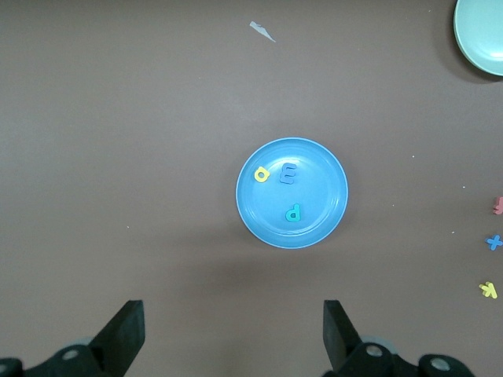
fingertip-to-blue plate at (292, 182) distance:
40.1 cm.
